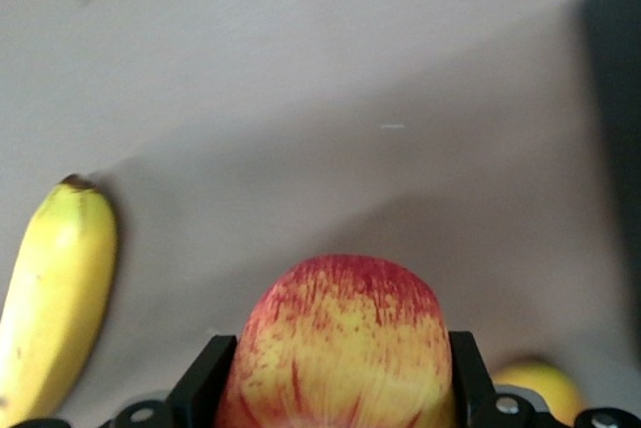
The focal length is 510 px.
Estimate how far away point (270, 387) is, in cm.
11.3
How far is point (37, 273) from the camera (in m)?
0.22
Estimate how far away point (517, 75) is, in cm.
24.9
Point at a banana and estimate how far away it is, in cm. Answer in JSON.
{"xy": [63, 272], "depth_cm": 22.5}
